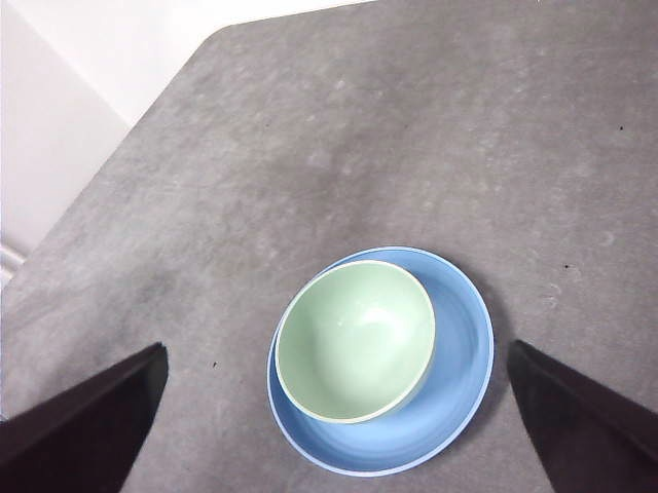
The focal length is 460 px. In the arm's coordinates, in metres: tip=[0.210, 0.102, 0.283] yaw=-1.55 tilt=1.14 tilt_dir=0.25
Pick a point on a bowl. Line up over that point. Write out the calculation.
Bowl: pixel (354, 340)
Going straight down, the gripper lands: below the picture
Offset right in the picture ≈ -0.104 m
Offset up in the picture ≈ 0.156 m
Picture right, in the arm's axes = (cos(yaw), sin(yaw)) = (cos(-1.55), sin(-1.55)) = (0.021, -1.000)
Picture up, in the arm's axes = (-sin(yaw), cos(yaw)) = (1.000, 0.021)
Move = offset right * picture right + offset up * picture up = -0.104 * (0.021, -1.000) + 0.156 * (1.000, 0.021) = (0.154, 0.107) m
New position = tip + move = (0.210, 0.102) + (0.154, 0.107) = (0.364, 0.209) m
Distance to move = sqrt(0.154^2 + 0.107^2) = 0.188 m
Lined up before the move (within 0.02 m)? 0.188 >= 0.02, so no
